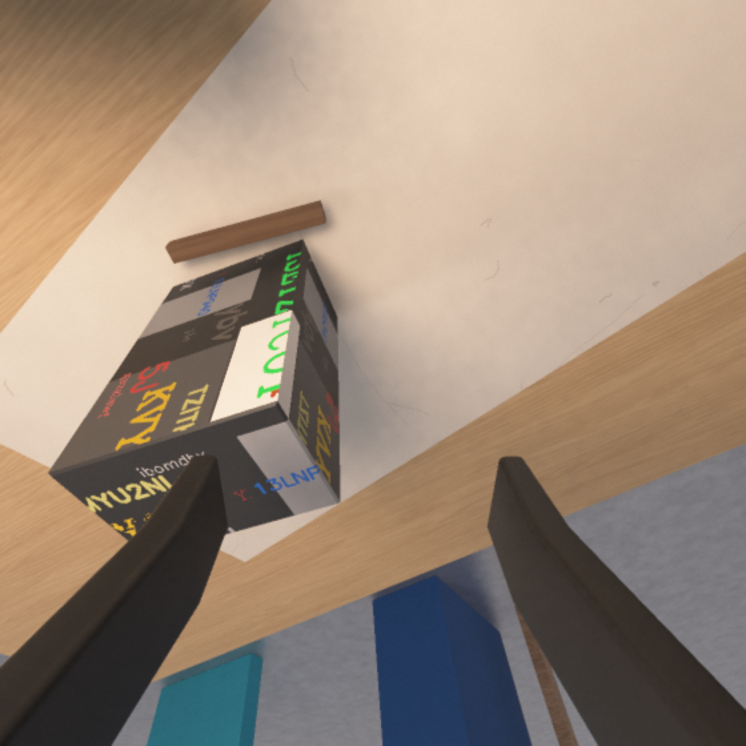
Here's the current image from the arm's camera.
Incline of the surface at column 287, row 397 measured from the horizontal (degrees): 90
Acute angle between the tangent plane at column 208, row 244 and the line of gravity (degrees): 89
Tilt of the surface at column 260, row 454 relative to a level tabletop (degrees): 0
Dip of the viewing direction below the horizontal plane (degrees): 54
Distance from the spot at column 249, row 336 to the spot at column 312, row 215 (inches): 3.0
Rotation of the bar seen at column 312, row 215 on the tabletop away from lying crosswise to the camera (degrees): 14
